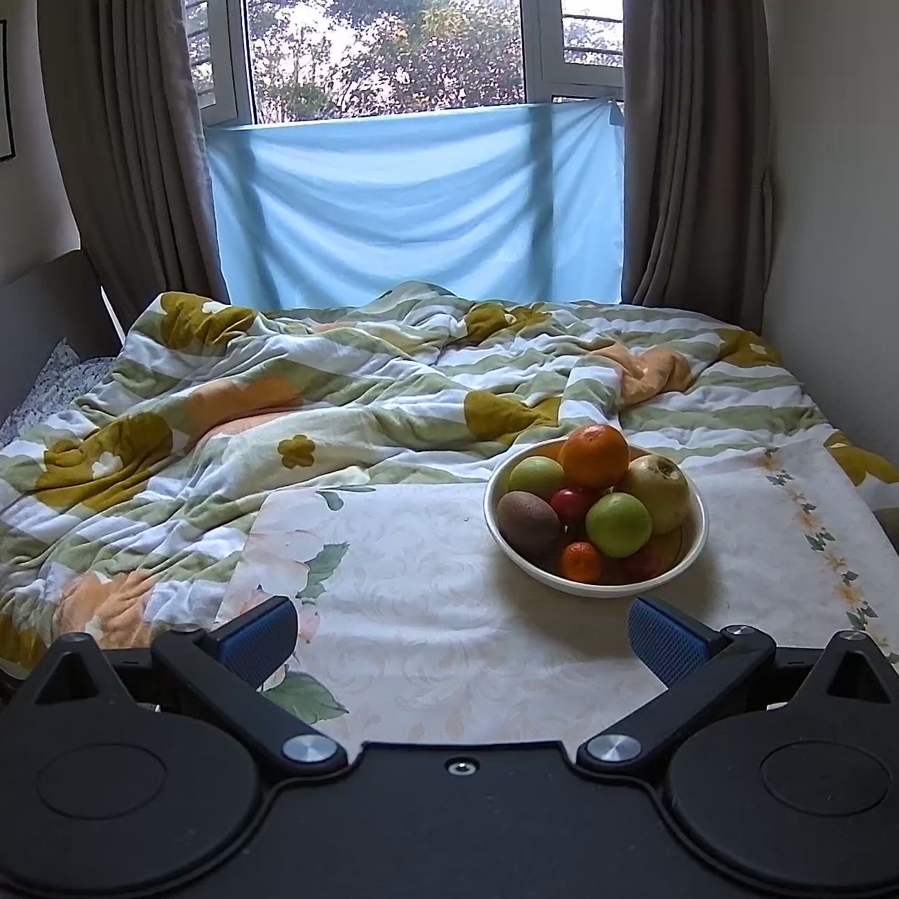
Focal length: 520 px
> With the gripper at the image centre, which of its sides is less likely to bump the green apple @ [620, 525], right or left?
left
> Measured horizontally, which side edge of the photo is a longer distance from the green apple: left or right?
left
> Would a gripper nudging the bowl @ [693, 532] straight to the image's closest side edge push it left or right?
right
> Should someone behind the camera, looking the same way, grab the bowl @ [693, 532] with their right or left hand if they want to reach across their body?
left
